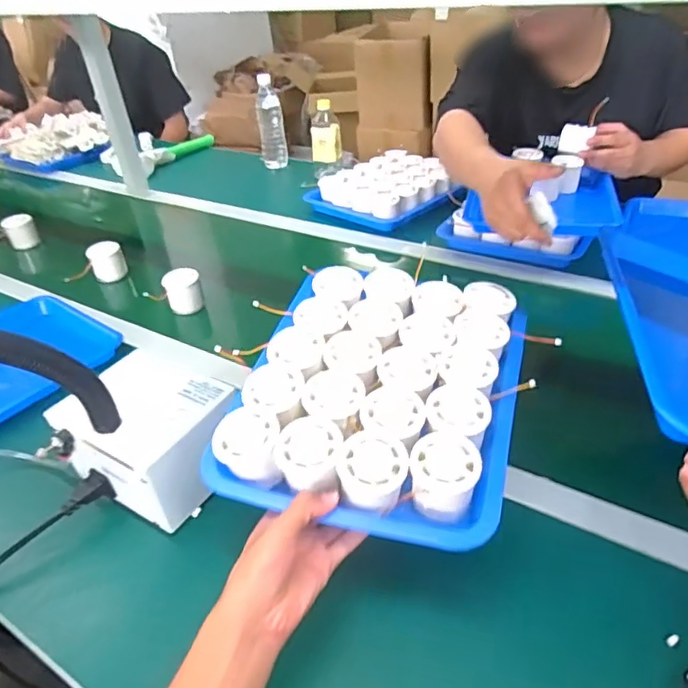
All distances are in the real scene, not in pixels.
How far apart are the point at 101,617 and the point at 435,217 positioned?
33.70 inches

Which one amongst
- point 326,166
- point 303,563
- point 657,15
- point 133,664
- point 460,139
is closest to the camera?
point 303,563

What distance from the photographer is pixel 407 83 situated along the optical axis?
254.7 centimetres

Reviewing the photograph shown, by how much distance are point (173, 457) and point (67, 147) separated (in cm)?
138.7

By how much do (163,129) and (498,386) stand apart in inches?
69.80

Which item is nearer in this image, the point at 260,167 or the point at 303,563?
the point at 303,563

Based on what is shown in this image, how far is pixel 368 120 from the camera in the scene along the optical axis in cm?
271.1

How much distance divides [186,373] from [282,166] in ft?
3.228

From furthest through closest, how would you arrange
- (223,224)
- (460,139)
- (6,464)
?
(223,224) > (460,139) > (6,464)

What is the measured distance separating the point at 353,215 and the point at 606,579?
0.840m

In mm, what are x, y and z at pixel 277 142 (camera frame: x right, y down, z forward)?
(-168, -515, 1444)

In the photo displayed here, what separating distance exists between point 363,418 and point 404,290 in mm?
190

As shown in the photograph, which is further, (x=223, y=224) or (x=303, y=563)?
(x=223, y=224)

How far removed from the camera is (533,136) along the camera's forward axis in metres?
1.163

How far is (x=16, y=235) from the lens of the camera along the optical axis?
1.172 meters

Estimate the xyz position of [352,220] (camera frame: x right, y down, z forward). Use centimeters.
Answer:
(1.7, -25.5, 116.5)

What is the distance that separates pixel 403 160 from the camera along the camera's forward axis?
4.208 feet

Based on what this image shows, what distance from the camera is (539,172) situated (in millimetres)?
750

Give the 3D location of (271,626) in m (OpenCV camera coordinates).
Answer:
(-0.053, 0.209, 0.420)

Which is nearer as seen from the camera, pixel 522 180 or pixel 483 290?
pixel 483 290

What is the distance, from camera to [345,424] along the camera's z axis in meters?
0.510

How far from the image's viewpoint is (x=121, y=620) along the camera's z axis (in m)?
0.595

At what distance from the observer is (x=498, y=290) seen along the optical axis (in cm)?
62.9
